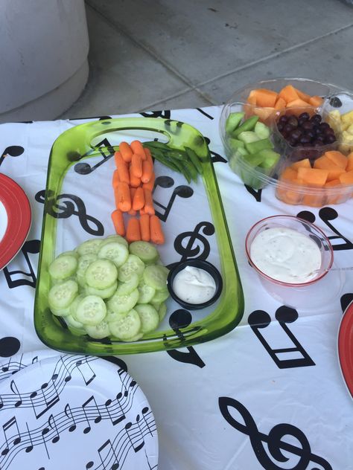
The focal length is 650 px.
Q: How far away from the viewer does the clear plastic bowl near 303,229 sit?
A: 99.2 cm
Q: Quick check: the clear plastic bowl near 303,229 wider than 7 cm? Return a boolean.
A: True
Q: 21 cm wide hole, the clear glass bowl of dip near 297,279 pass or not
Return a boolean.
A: True
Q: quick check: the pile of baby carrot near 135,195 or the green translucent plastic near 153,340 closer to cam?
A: The green translucent plastic
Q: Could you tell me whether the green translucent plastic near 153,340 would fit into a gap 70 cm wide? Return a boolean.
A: True
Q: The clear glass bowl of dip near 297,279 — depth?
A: 92.2 cm
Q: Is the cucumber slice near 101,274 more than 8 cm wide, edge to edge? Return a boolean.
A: False
